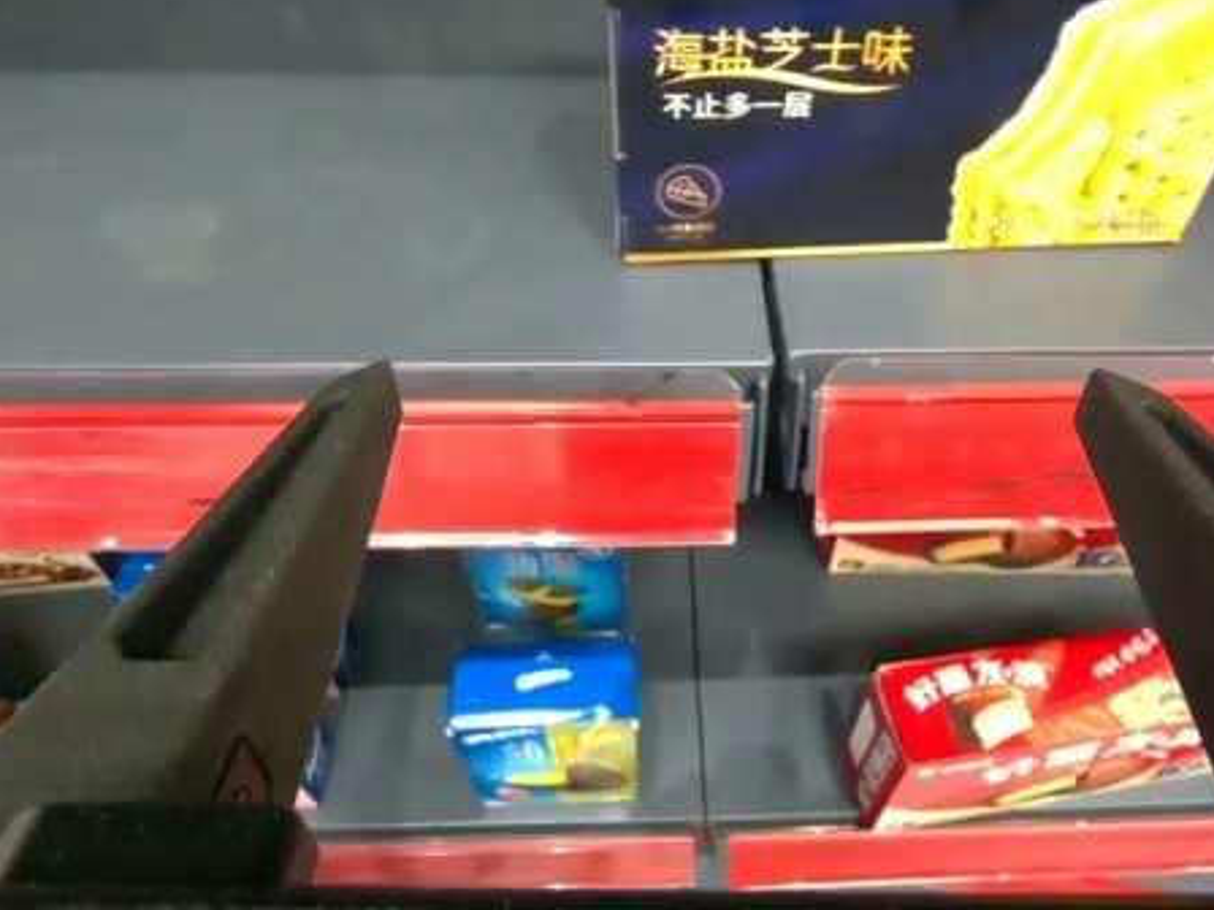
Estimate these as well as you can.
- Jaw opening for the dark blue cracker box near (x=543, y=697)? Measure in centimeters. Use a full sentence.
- In reality, the dark blue cracker box near (x=543, y=697) is 9.5 centimeters wide.
